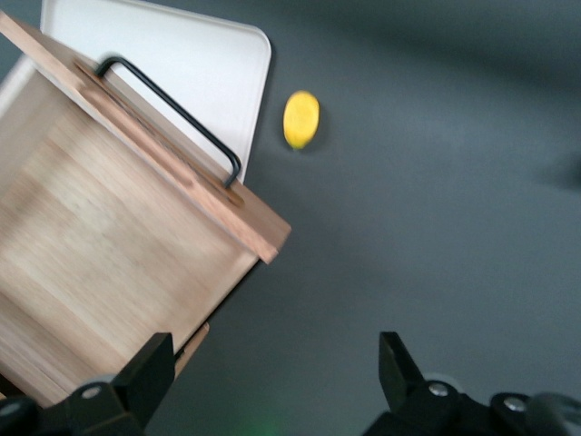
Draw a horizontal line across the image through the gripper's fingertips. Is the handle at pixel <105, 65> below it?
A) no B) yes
A
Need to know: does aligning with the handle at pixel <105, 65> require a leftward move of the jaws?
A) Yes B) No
A
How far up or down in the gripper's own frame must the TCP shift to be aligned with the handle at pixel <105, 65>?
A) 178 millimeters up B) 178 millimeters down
A
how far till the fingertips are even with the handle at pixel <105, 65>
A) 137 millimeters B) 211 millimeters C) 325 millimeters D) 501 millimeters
B
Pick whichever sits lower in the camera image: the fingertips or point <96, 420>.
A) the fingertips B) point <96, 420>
B
